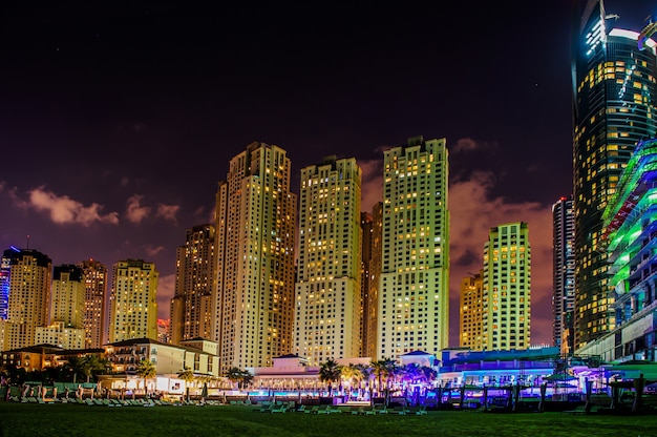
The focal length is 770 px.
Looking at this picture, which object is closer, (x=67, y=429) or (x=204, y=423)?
(x=67, y=429)

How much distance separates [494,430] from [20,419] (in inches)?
1717

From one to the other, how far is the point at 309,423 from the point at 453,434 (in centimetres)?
1972

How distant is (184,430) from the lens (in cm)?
6606

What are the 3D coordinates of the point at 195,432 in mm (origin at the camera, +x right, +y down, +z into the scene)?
(-10987, 17675, 63656)

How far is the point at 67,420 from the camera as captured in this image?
2926 inches

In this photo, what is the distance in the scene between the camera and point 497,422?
2840 inches

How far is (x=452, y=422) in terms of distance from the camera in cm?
7406

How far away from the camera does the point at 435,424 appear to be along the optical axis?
71.6 meters

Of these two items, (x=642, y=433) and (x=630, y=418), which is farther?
(x=630, y=418)

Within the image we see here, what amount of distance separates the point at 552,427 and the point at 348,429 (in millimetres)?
17447

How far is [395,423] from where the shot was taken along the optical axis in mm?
75062

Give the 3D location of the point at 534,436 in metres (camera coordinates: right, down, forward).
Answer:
(15.23, 16.09, 56.81)

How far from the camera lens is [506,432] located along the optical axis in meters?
61.0

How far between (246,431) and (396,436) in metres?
13.8

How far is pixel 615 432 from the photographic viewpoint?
5741cm

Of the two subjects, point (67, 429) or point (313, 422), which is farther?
point (313, 422)

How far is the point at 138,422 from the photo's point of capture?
75.0 meters

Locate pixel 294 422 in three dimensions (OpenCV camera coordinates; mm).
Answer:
(-3415, 20435, 77000)

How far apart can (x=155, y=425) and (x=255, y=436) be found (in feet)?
47.9

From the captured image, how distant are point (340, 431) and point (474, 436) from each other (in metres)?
12.5
